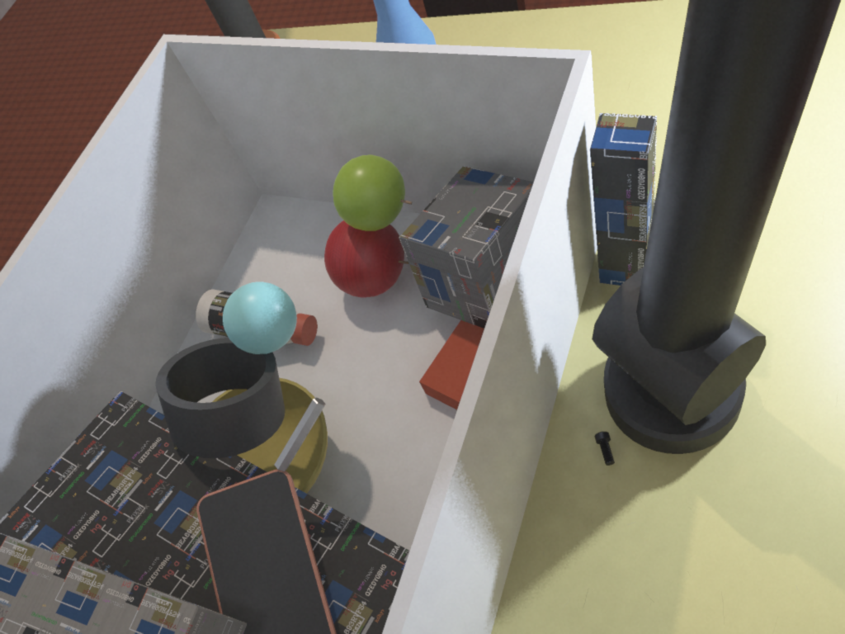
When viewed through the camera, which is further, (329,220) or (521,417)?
(329,220)

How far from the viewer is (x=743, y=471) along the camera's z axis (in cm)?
60.0

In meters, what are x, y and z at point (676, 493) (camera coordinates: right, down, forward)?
(0.201, 0.139, 0.603)

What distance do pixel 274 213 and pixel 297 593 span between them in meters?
0.473

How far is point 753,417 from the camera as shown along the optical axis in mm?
620

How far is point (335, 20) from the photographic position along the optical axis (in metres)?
2.356

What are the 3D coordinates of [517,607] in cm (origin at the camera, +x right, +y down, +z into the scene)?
(7.3, 22.3, 58.7)

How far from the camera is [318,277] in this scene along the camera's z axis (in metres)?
0.799

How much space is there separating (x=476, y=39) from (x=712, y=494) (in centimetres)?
61.3

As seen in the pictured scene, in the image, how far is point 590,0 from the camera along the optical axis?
2.127 meters

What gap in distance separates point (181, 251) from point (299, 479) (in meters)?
0.267

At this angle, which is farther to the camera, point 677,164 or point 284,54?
point 284,54

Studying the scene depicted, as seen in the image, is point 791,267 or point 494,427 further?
point 791,267

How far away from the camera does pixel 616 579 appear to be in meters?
0.580

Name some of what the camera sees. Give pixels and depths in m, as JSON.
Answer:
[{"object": "box", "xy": [623, 192], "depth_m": 0.599}]

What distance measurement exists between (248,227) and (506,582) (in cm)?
48.3

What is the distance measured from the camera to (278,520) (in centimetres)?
52.7

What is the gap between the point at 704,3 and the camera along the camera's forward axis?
0.341 m
